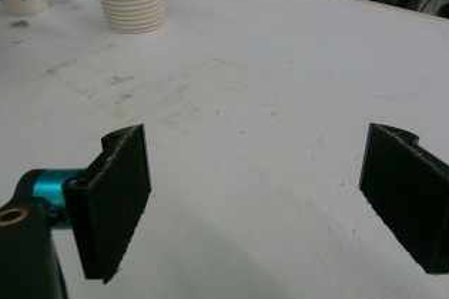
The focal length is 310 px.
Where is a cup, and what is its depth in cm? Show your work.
Position in the image: (133, 7)
Opposite edges: (103, 11), (164, 11)
Apparent size = 164 − 103 = 61 px
Actual size ≈ 6.9 cm
Distance = focal length × actual size ÷ apparent size = 310 × 6.9 ÷ 61 = 35.1 cm
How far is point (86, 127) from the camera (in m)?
0.239
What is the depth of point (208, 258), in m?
0.162
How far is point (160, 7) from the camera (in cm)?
36.2
